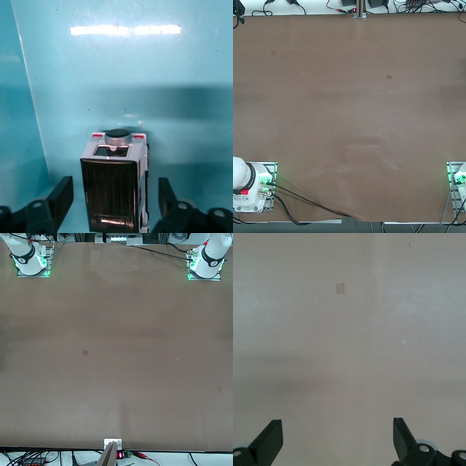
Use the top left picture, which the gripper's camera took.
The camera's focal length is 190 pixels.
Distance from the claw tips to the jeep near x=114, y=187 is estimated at 2.6 centimetres.
